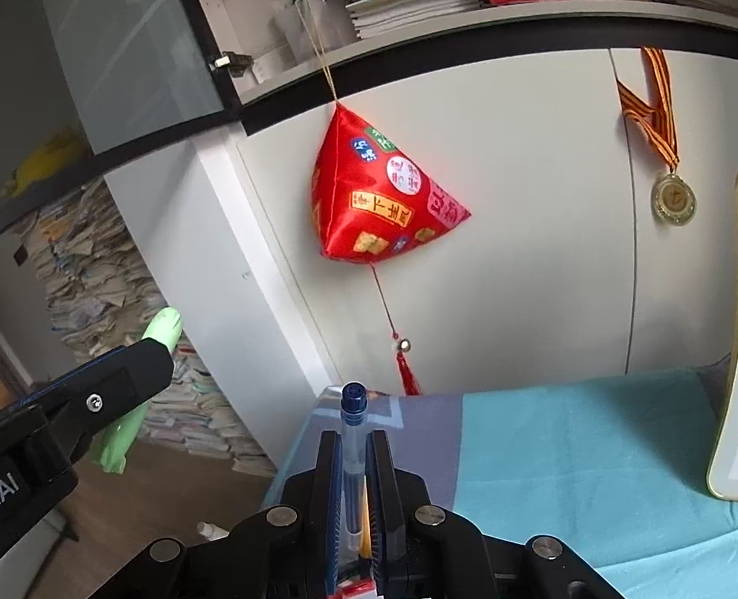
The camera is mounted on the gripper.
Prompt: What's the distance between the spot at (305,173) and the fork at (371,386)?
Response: Can't see any fork

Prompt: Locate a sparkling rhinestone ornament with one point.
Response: Not in view

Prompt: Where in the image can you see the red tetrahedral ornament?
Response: (380,199)

